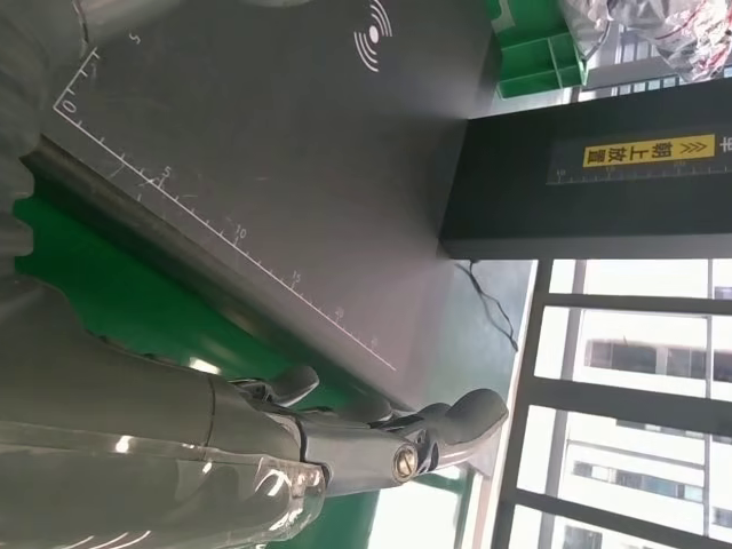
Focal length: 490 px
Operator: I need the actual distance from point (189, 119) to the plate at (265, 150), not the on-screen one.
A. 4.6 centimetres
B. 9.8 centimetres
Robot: A
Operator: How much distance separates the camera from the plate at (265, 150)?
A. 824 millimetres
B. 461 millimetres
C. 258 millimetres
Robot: C
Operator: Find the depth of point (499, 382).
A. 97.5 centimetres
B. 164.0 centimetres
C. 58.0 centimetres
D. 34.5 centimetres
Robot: C
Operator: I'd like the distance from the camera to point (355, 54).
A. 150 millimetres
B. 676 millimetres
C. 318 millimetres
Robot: C
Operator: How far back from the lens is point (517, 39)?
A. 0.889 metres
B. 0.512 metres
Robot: B
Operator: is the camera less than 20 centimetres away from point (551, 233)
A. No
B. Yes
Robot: A
